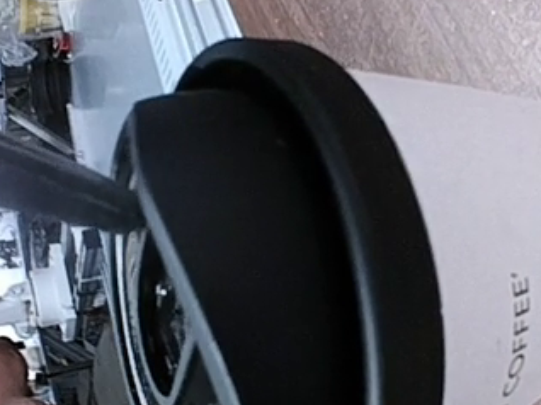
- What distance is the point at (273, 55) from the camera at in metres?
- ~0.081 m
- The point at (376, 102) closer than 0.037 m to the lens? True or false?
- False
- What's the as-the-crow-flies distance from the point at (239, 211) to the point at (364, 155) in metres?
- ~0.017 m
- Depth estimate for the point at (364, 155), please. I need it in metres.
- ~0.069 m
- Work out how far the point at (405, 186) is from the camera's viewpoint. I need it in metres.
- ~0.068 m
